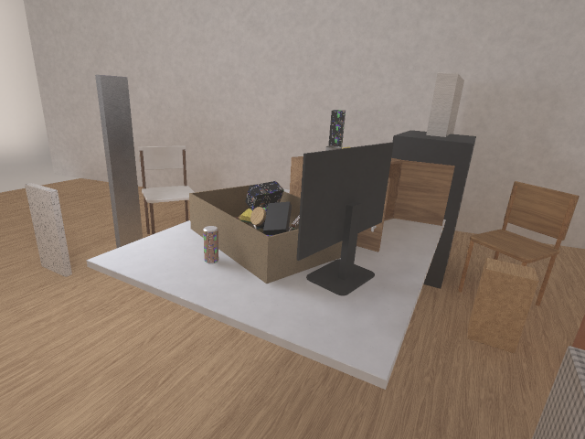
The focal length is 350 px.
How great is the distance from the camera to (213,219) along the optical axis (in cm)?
141.6

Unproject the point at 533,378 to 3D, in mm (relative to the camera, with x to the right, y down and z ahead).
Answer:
(1307, 861, 1901)

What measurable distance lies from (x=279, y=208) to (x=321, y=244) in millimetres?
308

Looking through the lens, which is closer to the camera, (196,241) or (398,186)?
(196,241)

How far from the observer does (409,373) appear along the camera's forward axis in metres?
1.882

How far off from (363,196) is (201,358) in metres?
1.310

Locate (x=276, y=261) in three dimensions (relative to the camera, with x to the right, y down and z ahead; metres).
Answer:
(-0.054, 0.141, 1.186)

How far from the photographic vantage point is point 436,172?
1.772 metres

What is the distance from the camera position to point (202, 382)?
68.70 inches

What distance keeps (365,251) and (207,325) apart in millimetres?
1200

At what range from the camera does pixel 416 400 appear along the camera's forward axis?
1.717m

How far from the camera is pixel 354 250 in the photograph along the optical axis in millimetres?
1218

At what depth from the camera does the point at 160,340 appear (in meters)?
2.017

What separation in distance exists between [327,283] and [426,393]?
102.6 centimetres

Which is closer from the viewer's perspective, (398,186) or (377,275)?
(377,275)

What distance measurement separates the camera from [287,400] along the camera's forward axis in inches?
65.93

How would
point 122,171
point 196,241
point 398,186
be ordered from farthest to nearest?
1. point 122,171
2. point 398,186
3. point 196,241
